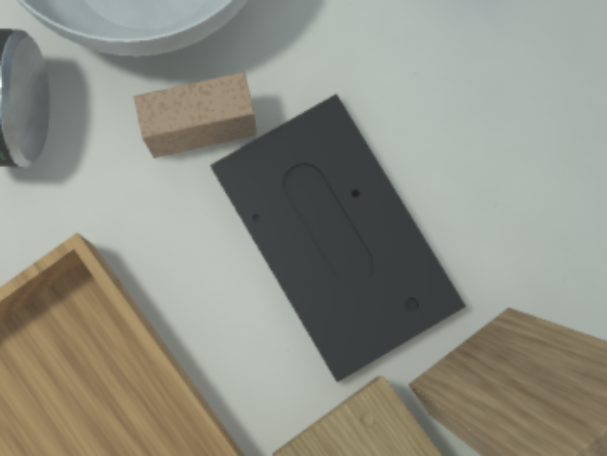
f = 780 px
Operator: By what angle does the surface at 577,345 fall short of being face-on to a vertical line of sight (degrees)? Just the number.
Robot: 72
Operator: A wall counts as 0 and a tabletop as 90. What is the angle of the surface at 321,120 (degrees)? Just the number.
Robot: 90
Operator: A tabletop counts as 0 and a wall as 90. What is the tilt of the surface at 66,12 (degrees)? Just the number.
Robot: 44
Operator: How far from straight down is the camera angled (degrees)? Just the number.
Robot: 11
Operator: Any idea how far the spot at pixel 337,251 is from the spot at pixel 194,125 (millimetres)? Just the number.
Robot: 125
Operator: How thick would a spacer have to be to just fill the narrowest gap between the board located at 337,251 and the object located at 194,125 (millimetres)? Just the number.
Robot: 5
